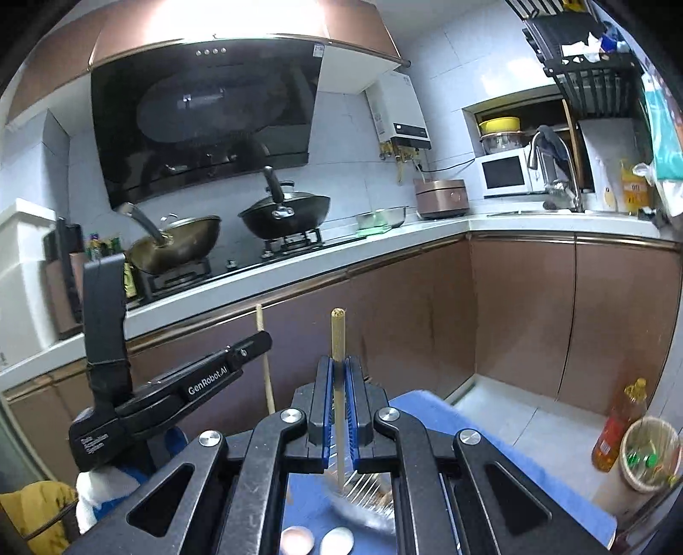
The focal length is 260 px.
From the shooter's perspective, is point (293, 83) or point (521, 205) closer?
point (293, 83)

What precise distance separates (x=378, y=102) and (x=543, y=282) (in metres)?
1.269

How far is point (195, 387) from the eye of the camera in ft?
0.366

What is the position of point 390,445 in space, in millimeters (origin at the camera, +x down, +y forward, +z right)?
(47, 73, 17)

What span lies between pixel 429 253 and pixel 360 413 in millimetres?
818

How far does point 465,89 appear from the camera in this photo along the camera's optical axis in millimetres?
1073

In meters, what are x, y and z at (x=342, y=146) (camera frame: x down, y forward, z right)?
(-0.802, 1.236, 0.028)

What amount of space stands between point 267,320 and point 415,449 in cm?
54.3

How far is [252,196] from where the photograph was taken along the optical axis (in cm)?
104.6

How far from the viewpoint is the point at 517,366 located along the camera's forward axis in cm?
90.0

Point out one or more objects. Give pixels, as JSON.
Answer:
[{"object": "bin", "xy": [649, 457]}, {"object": "oil bottle", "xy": [617, 423]}]

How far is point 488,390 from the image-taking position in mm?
1066

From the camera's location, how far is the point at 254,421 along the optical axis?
584mm

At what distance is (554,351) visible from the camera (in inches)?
28.58

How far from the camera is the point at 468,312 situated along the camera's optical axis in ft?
3.283

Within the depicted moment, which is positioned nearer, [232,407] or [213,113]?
[232,407]

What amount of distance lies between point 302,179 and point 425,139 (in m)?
0.840

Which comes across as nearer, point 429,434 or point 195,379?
point 429,434
